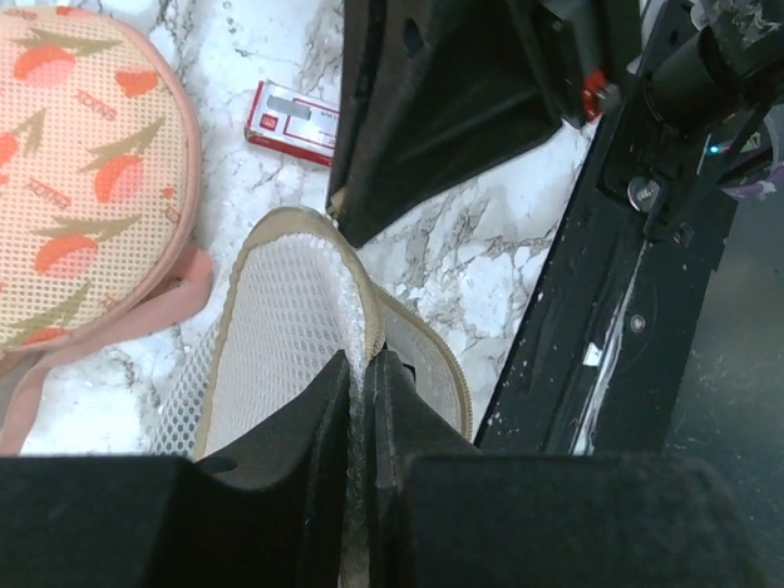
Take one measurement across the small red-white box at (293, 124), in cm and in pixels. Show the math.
Real span ≈ 3.9 cm
Edges: (285, 153), (303, 96)
Span in pixels = √((303 - 285)² + (153 - 96)²) = 60 px
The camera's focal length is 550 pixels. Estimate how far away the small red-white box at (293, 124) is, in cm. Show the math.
Depth = focal length · real span / span in pixels = 550 · 3.9 / 60 = 35.8 cm
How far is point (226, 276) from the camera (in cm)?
32.8
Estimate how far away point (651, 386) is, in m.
0.377
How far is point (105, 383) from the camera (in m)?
0.301
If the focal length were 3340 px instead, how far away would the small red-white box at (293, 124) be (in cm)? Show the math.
Depth = focal length · real span / span in pixels = 3340 · 3.9 / 60 = 217.1 cm
